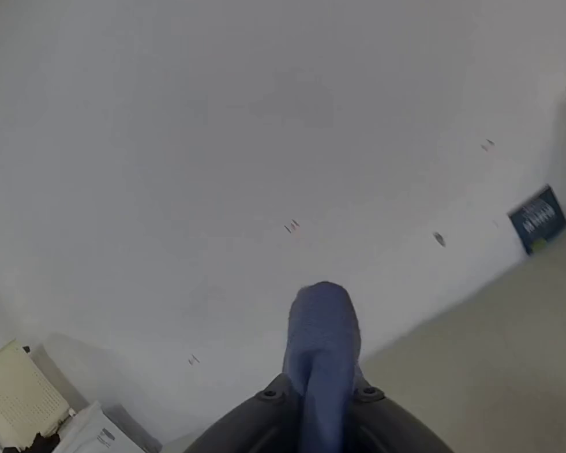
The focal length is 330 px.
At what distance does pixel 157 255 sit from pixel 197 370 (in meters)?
0.473

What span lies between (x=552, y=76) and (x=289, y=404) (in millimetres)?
1134

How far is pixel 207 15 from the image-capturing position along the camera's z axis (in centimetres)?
87.6

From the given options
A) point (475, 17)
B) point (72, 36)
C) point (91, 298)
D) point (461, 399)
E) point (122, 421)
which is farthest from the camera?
point (122, 421)

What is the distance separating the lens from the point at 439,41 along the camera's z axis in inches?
30.02

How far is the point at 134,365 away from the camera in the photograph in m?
1.248

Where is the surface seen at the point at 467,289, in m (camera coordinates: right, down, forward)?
(0.572, 0.197, 0.897)

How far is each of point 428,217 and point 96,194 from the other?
3.716 ft

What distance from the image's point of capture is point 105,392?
1353mm

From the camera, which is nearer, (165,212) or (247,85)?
(247,85)

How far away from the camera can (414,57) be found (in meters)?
0.790

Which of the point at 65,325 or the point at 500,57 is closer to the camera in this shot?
the point at 500,57

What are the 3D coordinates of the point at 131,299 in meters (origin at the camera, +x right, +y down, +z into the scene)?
(-0.588, 0.274, 1.161)

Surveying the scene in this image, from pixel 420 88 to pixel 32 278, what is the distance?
1773mm

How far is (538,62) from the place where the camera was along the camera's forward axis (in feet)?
2.297

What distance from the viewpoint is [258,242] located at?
100.0 cm

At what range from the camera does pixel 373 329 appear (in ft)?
3.244

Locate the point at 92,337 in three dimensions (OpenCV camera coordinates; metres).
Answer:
(-0.868, 0.485, 1.271)

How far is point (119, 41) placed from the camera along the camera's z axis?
94.8 centimetres

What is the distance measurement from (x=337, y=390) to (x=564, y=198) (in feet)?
3.617

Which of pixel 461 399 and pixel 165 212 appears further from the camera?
pixel 165 212

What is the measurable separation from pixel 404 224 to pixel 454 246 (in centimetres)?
17.2

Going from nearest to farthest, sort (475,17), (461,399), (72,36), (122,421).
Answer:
1. (461,399)
2. (475,17)
3. (72,36)
4. (122,421)
